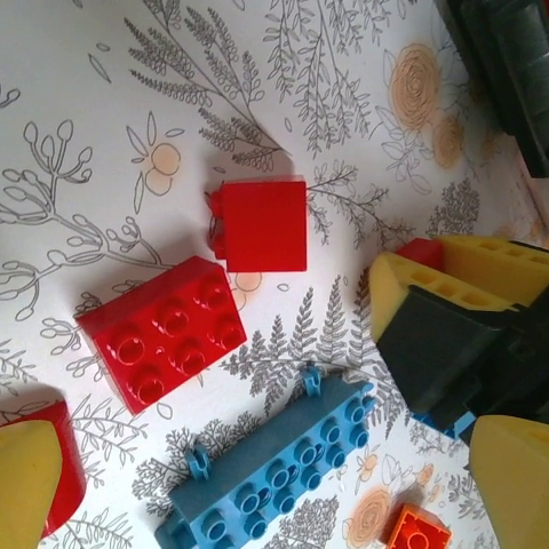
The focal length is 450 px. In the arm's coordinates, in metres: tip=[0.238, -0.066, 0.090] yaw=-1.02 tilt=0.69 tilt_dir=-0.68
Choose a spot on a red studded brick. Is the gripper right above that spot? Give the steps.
Red studded brick: pixel (162, 332)
Spot straight below the gripper: (148, 350)
Offset right in the picture ≈ 0.005 m
Offset up in the picture ≈ 0.005 m
Picture right, in the arm's axes = (cos(yaw), sin(yaw)) = (cos(-1.02), sin(-1.02)) = (0.523, -0.852)
Picture up, in the arm's axes = (-sin(yaw), cos(yaw)) = (0.852, 0.523)
Move = offset right × picture right + offset up × picture up = 0.005 × (0.523, -0.852) + 0.005 × (0.852, 0.523) = (0.007, -0.002) m
Goal = tip + move = (0.238, -0.066) + (0.007, -0.002) = (0.245, -0.068) m
Distance to move = √(0.007² + (-0.002)²) = 0.007 m
Lined up (within 0.02 m)? 0.007 < 0.02, so yes
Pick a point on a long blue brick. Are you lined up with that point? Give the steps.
Long blue brick: pixel (277, 475)
Spot straight below the gripper: (148, 350)
Offset right in the picture ≈ 0.049 m
Offset up in the picture ≈ -0.068 m
Picture right, in the arm's axes = (cos(yaw), sin(yaw)) = (cos(-1.02), sin(-1.02)) = (0.523, -0.852)
Picture up, in the arm's axes = (-sin(yaw), cos(yaw)) = (0.852, 0.523)
Move = offset right × picture right + offset up × picture up = 0.049 × (0.523, -0.852) + (-0.068) × (0.852, 0.523) = (-0.032, -0.077) m
Goal = tip + move = (0.238, -0.066) + (-0.032, -0.077) = (0.206, -0.143) m
Distance to move = √((-0.032)² + (-0.077)²) = 0.083 m
Lined up (within 0.02 m)? 0.083 ≥ 0.02, so no
